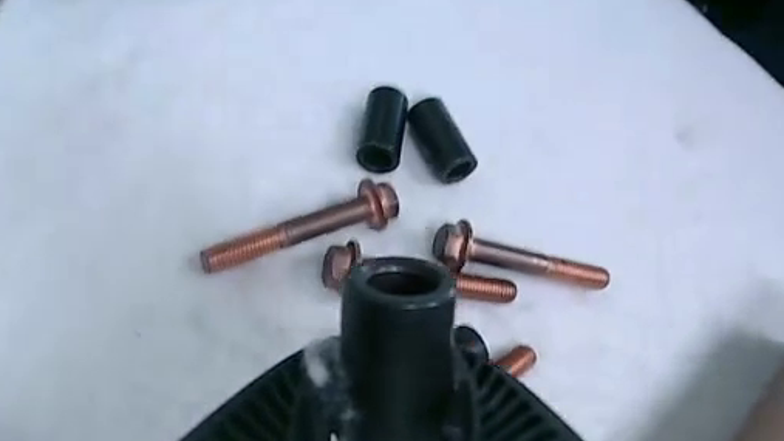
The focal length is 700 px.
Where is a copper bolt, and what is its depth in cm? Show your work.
Pixel: (374, 206)
Opposite edges: (211, 246), (396, 198)
Size in the image = sqrt((396 - 211)^2 + (246 - 198)^2) = 191 px
Physical size ≈ 7.0 cm
Depth = focal length * physical size / size in the image = 700 * 7.0 / 191 = 25.7 cm
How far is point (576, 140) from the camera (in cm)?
33.2
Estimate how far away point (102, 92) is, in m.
0.269
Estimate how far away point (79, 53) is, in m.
0.275
